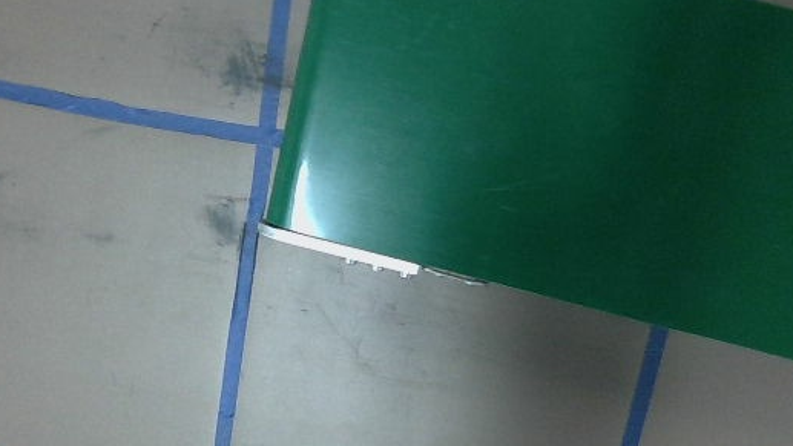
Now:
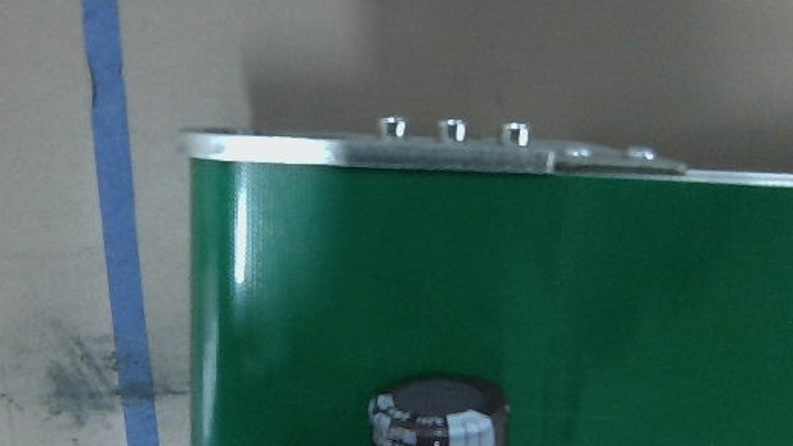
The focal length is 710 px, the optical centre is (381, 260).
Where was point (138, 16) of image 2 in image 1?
out of view
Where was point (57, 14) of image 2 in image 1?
out of view
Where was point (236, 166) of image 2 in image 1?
out of view
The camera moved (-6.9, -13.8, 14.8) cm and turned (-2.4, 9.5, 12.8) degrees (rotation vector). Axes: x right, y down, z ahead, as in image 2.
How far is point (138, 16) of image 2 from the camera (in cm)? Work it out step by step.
In image 1: out of view, so can't triangulate
Estimated depth: about 20.9 cm
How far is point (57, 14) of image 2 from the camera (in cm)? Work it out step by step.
In image 1: out of view, so can't triangulate
Estimated depth: about 20.7 cm
